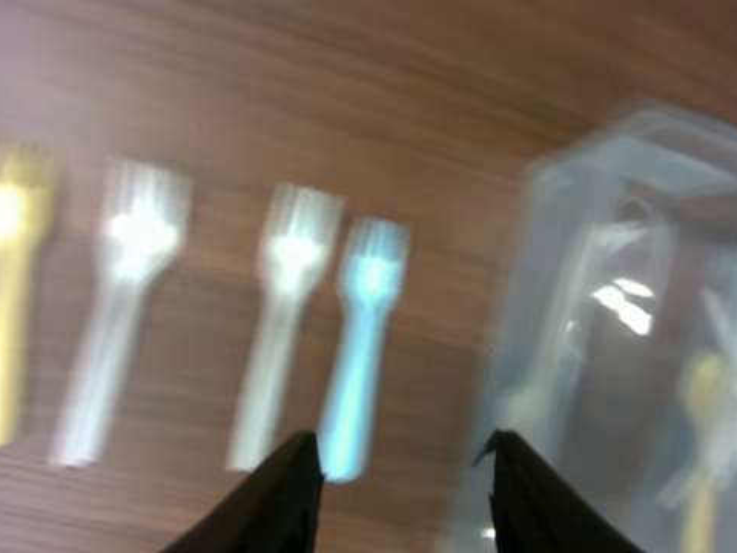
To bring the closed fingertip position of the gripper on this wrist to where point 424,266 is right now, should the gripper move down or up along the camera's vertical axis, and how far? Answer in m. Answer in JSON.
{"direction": "up", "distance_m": 0.040}

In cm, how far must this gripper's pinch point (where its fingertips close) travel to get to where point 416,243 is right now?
21.6

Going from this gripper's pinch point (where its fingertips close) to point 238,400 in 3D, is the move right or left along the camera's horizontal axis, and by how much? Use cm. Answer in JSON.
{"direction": "left", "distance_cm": 8.1}

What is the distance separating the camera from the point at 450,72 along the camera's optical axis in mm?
298

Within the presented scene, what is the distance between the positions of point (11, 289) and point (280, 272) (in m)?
0.13

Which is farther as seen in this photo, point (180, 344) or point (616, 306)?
point (616, 306)

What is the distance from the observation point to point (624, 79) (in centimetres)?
31.7

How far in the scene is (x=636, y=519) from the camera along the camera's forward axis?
0.35m

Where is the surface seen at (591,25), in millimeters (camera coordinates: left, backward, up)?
(-145, -310, 163)

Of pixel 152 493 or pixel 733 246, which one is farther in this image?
pixel 733 246

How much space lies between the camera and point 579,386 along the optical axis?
1.078ft

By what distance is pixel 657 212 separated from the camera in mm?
328

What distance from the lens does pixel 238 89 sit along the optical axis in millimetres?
279

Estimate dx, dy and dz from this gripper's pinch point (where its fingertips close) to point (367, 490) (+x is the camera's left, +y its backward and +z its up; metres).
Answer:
(0.007, -0.215, -0.099)

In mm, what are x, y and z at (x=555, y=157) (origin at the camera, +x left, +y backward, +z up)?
(-121, -313, 77)

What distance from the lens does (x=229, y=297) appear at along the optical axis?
287 millimetres

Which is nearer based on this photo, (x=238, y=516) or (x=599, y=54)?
(x=238, y=516)

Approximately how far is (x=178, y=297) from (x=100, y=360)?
52mm

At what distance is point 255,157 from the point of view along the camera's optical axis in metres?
0.28

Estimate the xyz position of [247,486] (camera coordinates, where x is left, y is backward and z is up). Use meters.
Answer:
(0.017, -0.071, -0.029)

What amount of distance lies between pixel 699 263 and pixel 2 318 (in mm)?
431

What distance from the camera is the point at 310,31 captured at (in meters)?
0.28

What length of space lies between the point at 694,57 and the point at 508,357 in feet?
0.80

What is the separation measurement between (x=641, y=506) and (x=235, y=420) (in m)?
0.29

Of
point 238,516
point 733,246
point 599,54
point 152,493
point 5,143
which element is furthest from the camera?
point 733,246

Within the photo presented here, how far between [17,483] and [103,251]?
0.429 ft

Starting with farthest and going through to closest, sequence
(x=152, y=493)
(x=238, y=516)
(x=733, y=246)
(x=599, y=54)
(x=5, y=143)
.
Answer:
(x=733, y=246) → (x=599, y=54) → (x=152, y=493) → (x=5, y=143) → (x=238, y=516)
